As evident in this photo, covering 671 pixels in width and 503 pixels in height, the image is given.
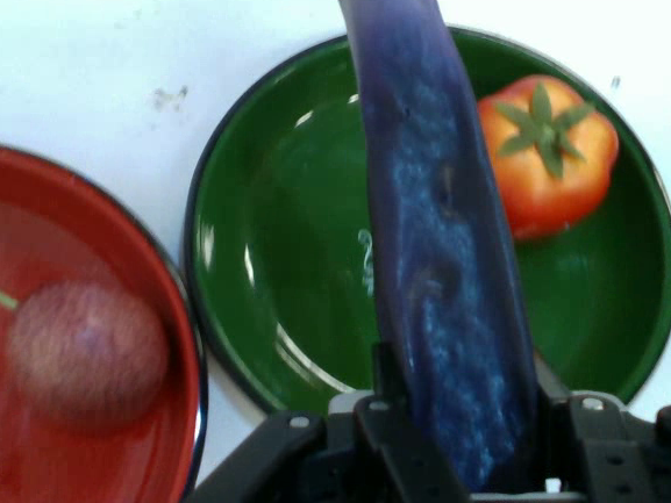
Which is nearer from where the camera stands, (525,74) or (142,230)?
(142,230)

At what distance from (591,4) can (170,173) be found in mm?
253

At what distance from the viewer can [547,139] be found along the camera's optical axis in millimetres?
300

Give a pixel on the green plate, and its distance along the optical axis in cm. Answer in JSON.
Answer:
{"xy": [270, 285], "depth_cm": 33.5}

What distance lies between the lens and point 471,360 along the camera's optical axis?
0.153 metres

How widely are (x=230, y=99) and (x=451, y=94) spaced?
216 mm

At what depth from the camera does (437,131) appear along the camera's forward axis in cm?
17.3

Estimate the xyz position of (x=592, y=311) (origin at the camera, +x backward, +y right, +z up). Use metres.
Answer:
(-0.339, 0.123, -0.029)

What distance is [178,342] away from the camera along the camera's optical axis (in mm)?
296

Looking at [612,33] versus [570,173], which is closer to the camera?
[570,173]

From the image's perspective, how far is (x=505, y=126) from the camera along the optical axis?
0.303 metres

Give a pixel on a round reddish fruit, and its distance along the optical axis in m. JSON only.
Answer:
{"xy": [86, 347], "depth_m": 0.267}

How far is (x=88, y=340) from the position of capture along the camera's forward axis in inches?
10.55

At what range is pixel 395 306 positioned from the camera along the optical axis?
0.161 metres

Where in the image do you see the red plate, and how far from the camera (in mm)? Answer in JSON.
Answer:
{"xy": [26, 482], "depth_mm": 303}

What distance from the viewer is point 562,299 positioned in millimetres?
342

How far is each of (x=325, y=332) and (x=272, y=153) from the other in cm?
9.2

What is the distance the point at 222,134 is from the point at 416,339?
0.197 meters

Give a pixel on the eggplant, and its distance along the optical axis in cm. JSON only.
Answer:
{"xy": [444, 272], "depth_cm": 16.1}

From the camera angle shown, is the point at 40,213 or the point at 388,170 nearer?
the point at 388,170

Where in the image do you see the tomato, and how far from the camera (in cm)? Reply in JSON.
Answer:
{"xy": [549, 152], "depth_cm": 29.9}

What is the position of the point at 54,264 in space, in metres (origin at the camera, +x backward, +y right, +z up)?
(-0.330, -0.132, -0.006)
